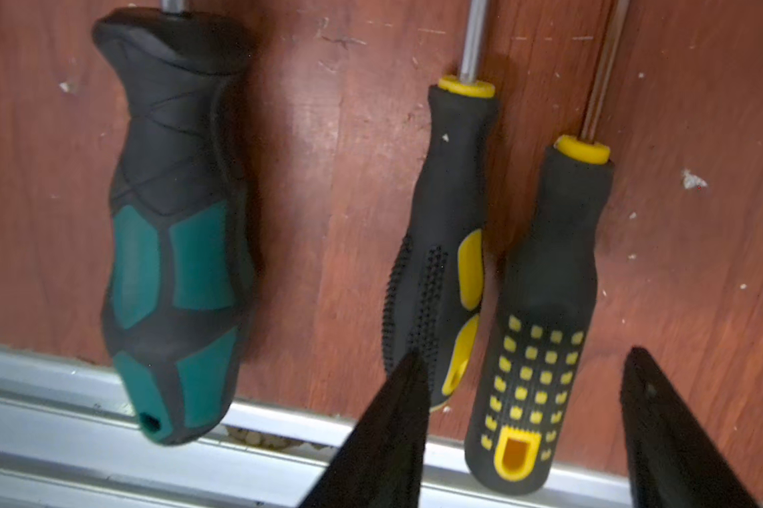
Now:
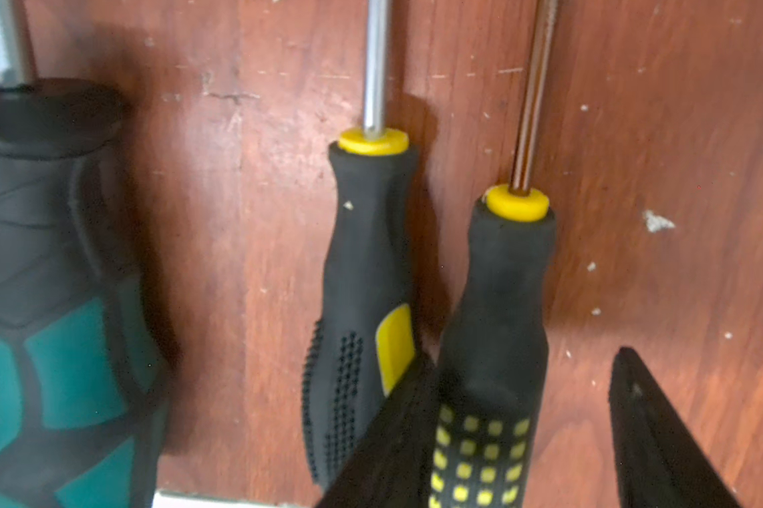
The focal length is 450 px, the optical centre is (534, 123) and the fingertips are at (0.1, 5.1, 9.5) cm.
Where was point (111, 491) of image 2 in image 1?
[214, 374]
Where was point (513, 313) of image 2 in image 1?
[577, 242]
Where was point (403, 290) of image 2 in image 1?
[481, 216]
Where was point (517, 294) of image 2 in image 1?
[581, 226]
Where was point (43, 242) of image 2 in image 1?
[190, 146]
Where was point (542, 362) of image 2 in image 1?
[594, 287]
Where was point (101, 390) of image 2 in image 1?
[218, 282]
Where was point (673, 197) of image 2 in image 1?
[708, 160]
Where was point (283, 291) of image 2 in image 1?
[363, 217]
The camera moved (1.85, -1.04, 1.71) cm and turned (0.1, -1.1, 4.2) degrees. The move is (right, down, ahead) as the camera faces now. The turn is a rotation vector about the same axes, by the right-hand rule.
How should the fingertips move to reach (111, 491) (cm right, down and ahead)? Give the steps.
Same point in image 1: (214, 374)
Lens distortion: small
With the camera's turn undone = (214, 374) rotated by (-0.1, 1.1, -4.2) degrees = (245, 394)
Parallax in x = 245 - 111 = 134 px
Pixels from centre = 245 - 534 = -289 px
Depth = (focal length * move right - pixels from centre * move ahead) / parallax = (450 * 1.85 - (-289) * 1.71) / 134 = (832.5 - (-494.19)) / 134 = 1326.69 / 134 = 9.9 cm
Right of the camera ~ -9.3 cm
Down from the camera ~ 7.6 cm
Offset = (right, down, depth) - fingertips = (-9.3, 7.6, 9.9) - (0.1, 5.1, 9.5) = (-9.4, 2.5, 0.4) cm
Is that point where the fingertips would close? no
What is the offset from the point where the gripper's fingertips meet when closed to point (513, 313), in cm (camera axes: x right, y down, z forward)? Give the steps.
Same point in image 1: (577, 242)
Lens distortion: small
With the camera's turn undone = (577, 242) rotated by (-0.1, 1.1, -4.2) degrees = (594, 239)
Parallax in x = 594 - 513 = 81 px
Pixels from centre = 594 - 534 = 60 px
Depth = (focal length * move right - pixels from centre * move ahead) / parallax = (450 * 1.85 - 60 * 1.71) / 81 = (832.5 - 102.6) / 81 = 729.9 / 81 = 9.0 cm
Right of the camera ~ -0.4 cm
Down from the camera ~ 3.6 cm
Offset = (right, down, depth) - fingertips = (-0.4, 3.6, 9.0) - (0.1, 5.1, 9.5) = (-0.5, -1.5, -0.5) cm
Is that point where the fingertips would close? maybe
